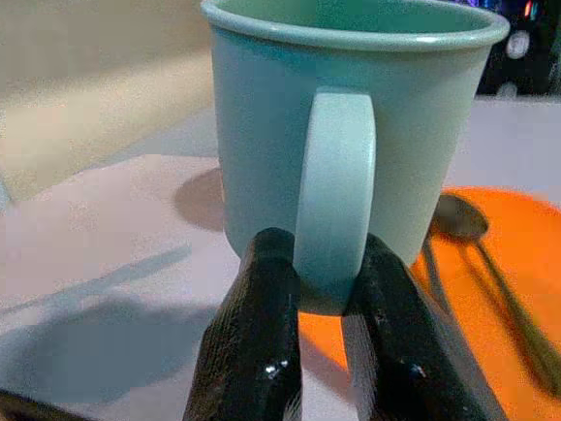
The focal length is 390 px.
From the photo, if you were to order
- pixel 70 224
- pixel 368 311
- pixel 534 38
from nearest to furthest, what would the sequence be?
1. pixel 368 311
2. pixel 70 224
3. pixel 534 38

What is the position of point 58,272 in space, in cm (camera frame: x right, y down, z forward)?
(-16.7, 4.6, 29.4)

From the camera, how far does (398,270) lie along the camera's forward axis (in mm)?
74

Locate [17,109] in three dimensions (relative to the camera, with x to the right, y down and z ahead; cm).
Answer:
(-27.8, -10.7, 41.6)

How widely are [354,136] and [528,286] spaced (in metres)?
0.219

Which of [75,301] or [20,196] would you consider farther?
[20,196]

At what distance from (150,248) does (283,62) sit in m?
0.254

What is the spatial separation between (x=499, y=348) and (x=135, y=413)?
0.184 meters

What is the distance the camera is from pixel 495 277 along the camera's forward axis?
0.239 m

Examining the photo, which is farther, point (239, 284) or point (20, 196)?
point (20, 196)

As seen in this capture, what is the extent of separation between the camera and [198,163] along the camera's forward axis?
0.466 metres

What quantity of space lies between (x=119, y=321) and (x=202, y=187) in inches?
7.37

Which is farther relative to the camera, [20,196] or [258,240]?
[20,196]

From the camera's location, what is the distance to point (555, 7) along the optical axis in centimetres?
95.6

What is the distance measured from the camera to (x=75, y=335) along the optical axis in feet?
0.774

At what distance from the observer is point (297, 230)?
0.074 m

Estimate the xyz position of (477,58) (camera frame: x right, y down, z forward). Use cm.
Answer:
(4.9, -3.8, 9.7)

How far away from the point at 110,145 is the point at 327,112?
536mm

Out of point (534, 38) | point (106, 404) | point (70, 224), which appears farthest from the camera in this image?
point (534, 38)

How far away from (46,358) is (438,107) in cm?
24.0

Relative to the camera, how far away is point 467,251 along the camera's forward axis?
268 mm

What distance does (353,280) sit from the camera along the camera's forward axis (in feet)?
0.246

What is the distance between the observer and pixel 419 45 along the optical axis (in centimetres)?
8.2
